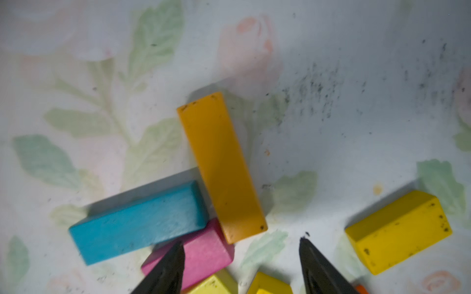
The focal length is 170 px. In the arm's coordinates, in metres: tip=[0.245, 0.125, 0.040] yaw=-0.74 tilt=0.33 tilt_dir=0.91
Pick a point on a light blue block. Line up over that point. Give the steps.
Light blue block: pixel (167, 214)
Where the gripper would land: (238, 229)
Offset right in the picture ≈ -0.047 m
Offset up in the picture ≈ 0.009 m
Picture right, in the arm's axes = (cos(yaw), sin(yaw)) = (cos(-0.74), sin(-0.74)) = (0.738, -0.674)
Picture up, in the arm's axes = (-sin(yaw), cos(yaw)) = (0.674, 0.738)
Move = offset right · picture right + offset up · picture up = -0.047 · (0.738, -0.674) + 0.009 · (0.674, 0.738) = (-0.029, 0.038) m
Target = tip + move = (0.245, 0.125) + (-0.029, 0.038) = (0.216, 0.163) m
Distance to move = √((-0.029)² + 0.038²) = 0.048 m
Lined up before moving (within 0.02 m)? 0.048 ≥ 0.02, so no
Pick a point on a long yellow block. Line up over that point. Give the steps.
Long yellow block: pixel (205, 118)
Where the gripper would land: (238, 229)
Offset right in the picture ≈ -0.020 m
Offset up in the picture ≈ 0.068 m
Picture right, in the arm's axes = (cos(yaw), sin(yaw)) = (cos(-0.74), sin(-0.74)) = (0.738, -0.674)
Picture up, in the arm's axes = (-sin(yaw), cos(yaw)) = (0.674, 0.738)
Move = offset right · picture right + offset up · picture up = -0.020 · (0.738, -0.674) + 0.068 · (0.674, 0.738) = (0.031, 0.064) m
Target = tip + move = (0.245, 0.125) + (0.031, 0.064) = (0.276, 0.189) m
Distance to move = √(0.031² + 0.064²) = 0.071 m
Lined up before moving (within 0.02 m)? 0.071 ≥ 0.02, so no
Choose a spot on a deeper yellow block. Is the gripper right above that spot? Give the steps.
Deeper yellow block: pixel (409, 225)
Where the gripper would land: (238, 229)
Offset right in the picture ≈ 0.115 m
Offset up in the picture ≈ 0.003 m
Picture right, in the arm's axes = (cos(yaw), sin(yaw)) = (cos(-0.74), sin(-0.74)) = (0.738, -0.674)
Picture up, in the arm's axes = (-sin(yaw), cos(yaw)) = (0.674, 0.738)
Move = offset right · picture right + offset up · picture up = 0.115 · (0.738, -0.674) + 0.003 · (0.674, 0.738) = (0.087, -0.075) m
Target = tip + move = (0.245, 0.125) + (0.087, -0.075) = (0.332, 0.050) m
Distance to move = √(0.087² + (-0.075)²) = 0.115 m
Lined up (within 0.02 m)? 0.115 ≥ 0.02, so no
